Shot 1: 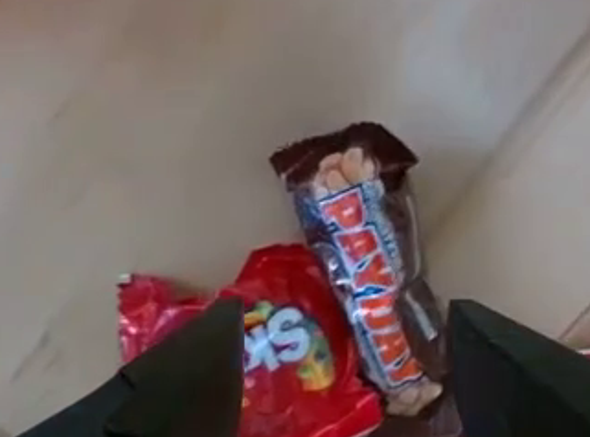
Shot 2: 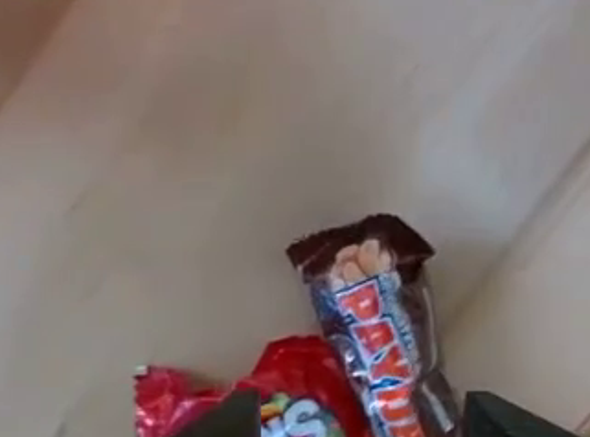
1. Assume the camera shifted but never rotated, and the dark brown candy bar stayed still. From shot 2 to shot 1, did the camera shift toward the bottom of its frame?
Yes.
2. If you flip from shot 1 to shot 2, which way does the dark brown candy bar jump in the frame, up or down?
Down.
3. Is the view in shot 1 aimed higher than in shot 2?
No.
